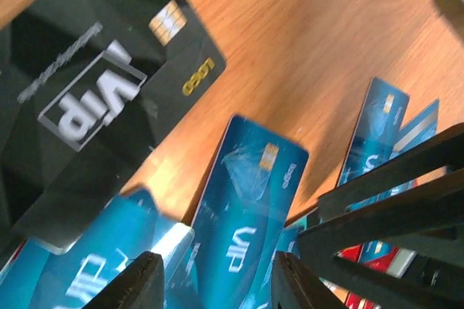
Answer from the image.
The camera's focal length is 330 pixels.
| measured fingertip distance to the blue card at 254,178 | 56mm. |
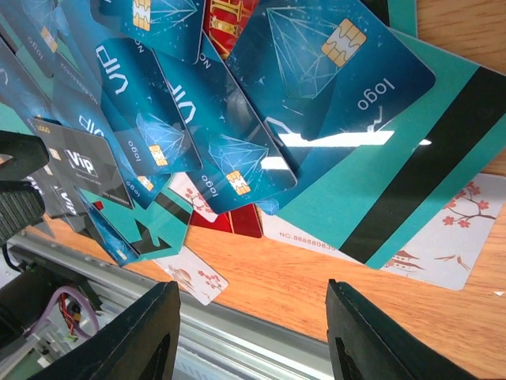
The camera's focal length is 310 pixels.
| measured fingertip distance to the dark grey VIP card | 166mm. |
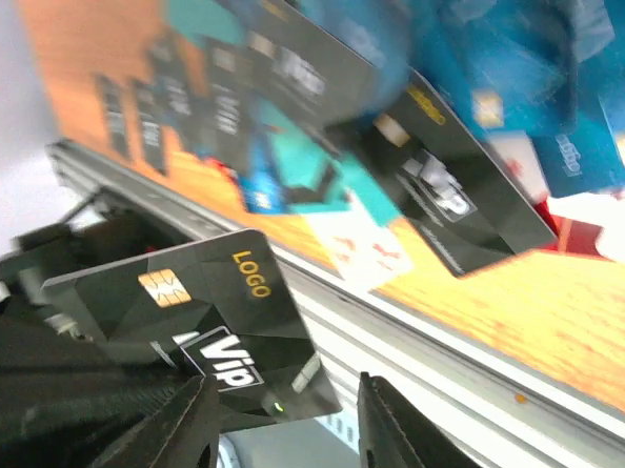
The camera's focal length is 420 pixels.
| measured fingertip distance to the black card at 109,89 | 412mm. |
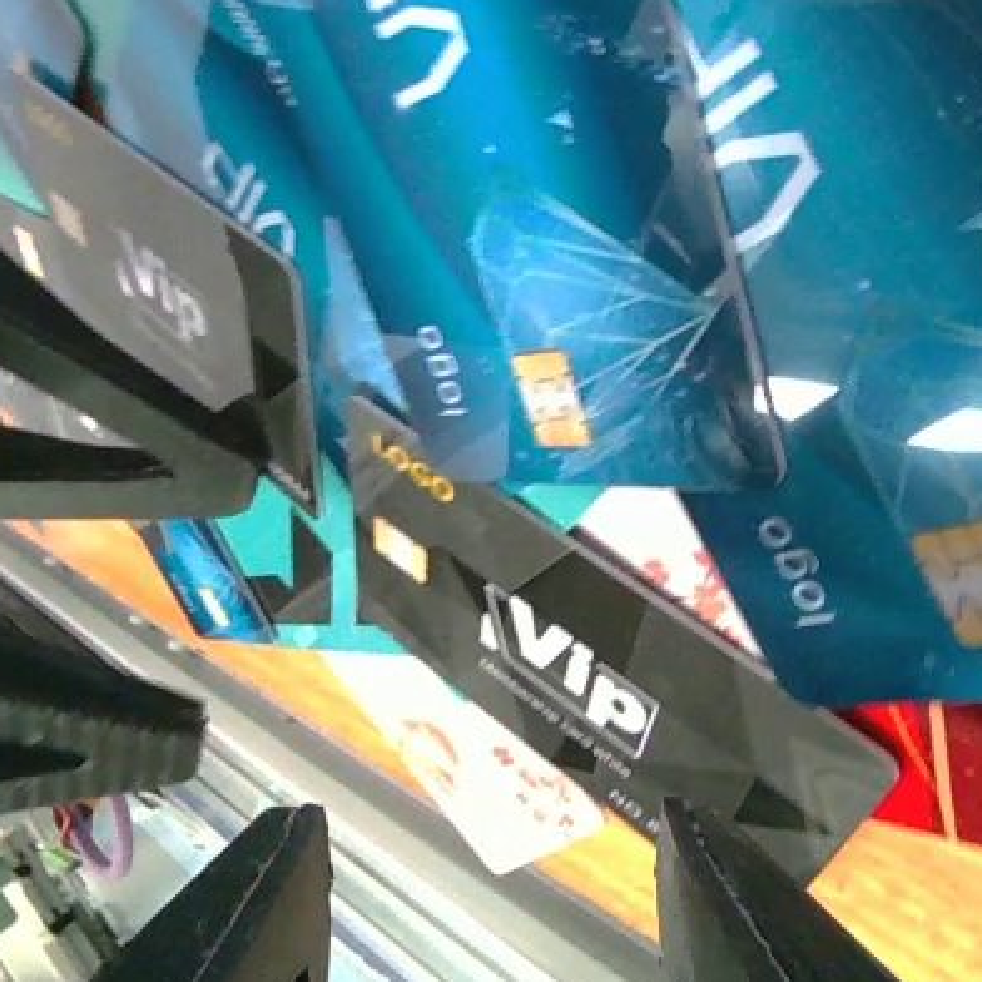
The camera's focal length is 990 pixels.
| measured fingertip distance to the black card at 635,697 | 43mm. |
